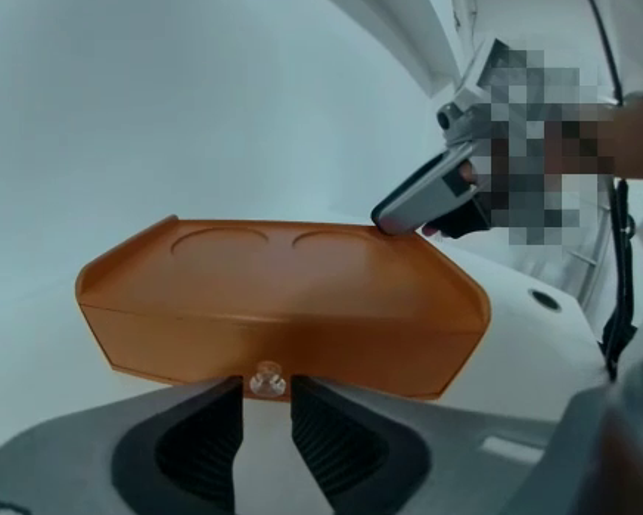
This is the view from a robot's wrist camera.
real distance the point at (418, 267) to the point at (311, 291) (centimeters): 8.3
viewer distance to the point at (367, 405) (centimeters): 7.0
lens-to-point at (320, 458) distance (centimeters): 7.1
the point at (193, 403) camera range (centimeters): 5.8
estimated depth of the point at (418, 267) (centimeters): 15.4
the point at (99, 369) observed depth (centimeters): 12.1
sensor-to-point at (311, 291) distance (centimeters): 11.4
